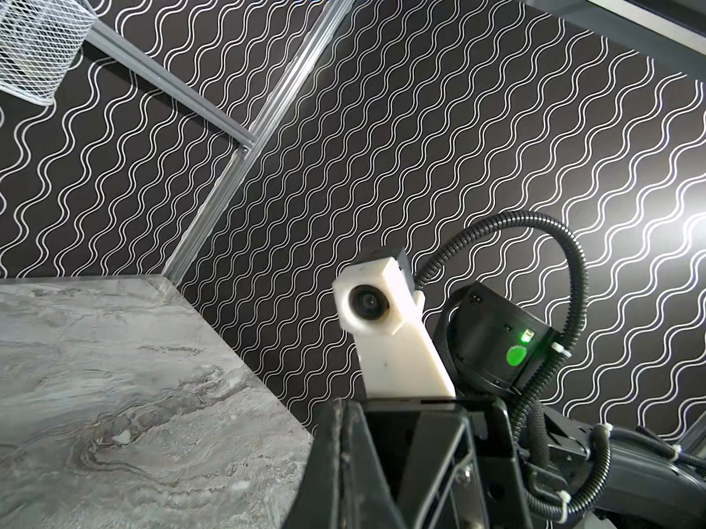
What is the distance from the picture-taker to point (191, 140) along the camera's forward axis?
24.23 inches

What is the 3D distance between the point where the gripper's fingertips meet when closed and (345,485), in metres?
0.032

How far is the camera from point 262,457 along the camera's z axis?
526 millimetres

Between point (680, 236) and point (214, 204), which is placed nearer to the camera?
point (680, 236)

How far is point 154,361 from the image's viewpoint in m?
0.529

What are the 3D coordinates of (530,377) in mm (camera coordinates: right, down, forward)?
(115, 68, 200)

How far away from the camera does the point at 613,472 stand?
0.867ft

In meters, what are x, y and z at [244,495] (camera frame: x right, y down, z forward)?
(-0.162, 0.319, 0.454)

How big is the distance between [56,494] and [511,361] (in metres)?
0.468

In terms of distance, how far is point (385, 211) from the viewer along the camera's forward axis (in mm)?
647

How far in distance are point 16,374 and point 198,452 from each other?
0.252 m

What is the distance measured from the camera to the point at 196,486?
41.8cm

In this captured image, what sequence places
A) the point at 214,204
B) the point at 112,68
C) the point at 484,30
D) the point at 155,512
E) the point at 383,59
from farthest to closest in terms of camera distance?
the point at 214,204, the point at 383,59, the point at 484,30, the point at 112,68, the point at 155,512

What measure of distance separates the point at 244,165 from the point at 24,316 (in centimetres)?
48.9

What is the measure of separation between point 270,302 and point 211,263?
205 mm

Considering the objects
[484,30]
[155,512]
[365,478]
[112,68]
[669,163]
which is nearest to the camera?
[365,478]

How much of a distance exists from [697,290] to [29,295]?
1.085 m

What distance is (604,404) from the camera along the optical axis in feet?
1.788

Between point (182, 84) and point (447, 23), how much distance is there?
54.1cm

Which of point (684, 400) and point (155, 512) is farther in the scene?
point (684, 400)

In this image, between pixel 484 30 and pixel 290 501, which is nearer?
pixel 290 501

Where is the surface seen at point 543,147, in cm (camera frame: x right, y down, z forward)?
(35.6, -20.6, 55.3)

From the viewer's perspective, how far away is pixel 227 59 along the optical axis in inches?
22.23

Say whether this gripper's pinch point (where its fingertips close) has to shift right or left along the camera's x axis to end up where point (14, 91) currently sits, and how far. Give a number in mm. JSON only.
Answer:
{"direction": "left", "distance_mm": 325}

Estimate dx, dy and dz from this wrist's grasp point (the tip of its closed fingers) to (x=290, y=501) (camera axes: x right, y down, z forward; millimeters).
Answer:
(-99, 310, 399)

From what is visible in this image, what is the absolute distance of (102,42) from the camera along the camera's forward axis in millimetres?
371

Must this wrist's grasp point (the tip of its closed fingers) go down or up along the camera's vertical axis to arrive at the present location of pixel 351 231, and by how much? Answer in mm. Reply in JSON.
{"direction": "up", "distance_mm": 119}
